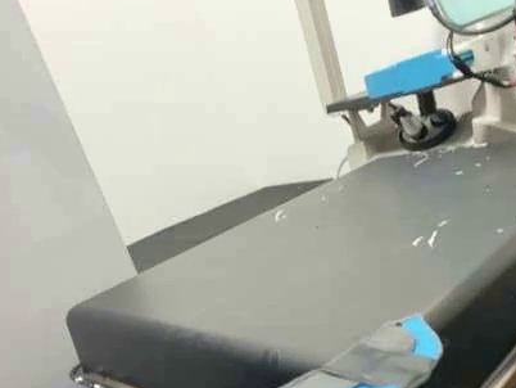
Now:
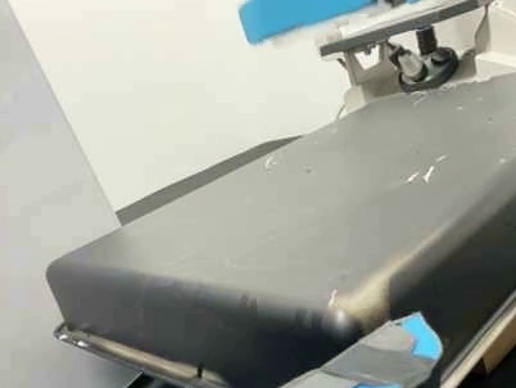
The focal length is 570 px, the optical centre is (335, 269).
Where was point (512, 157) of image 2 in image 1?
[508, 227]
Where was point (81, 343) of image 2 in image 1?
[97, 386]
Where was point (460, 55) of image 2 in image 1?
[457, 117]
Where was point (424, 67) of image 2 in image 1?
[423, 127]
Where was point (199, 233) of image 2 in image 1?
[216, 285]
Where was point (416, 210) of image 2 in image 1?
[421, 274]
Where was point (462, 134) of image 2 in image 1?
[462, 200]
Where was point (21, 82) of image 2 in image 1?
[53, 140]
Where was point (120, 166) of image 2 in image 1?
[125, 206]
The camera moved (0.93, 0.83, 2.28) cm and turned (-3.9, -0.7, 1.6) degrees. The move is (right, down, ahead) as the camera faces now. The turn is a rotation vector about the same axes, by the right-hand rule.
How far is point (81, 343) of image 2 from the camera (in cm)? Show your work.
Same point in image 1: (97, 386)
Lens distortion: small
Corrected for the turn = (97, 386) rotated by (3.9, 0.7, -1.6) degrees = (111, 352)
Disparity in x = 111 - 81 = 30 px
Pixels from centre = 111 - 335 = -224 px
Depth = (focal length * move right - pixels from centre * move ahead) / disparity = (570 * 0.93 - (-224) * 2.28) / 30 = (530.1 - (-510.72)) / 30 = 1040.82 / 30 = 34.7 cm
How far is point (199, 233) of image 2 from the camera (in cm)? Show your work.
Same point in image 1: (216, 285)
Lens distortion: small
Corrected for the turn = (216, 285) rotated by (3.9, 0.7, -1.6) degrees = (223, 249)
Disparity in x = 223 - 199 = 24 px
Pixels from centre = 223 - 335 = -112 px
Depth = (focal length * move right - pixels from centre * move ahead) / disparity = (570 * 0.93 - (-112) * 2.28) / 24 = (530.1 - (-255.36)) / 24 = 785.46 / 24 = 32.7 cm
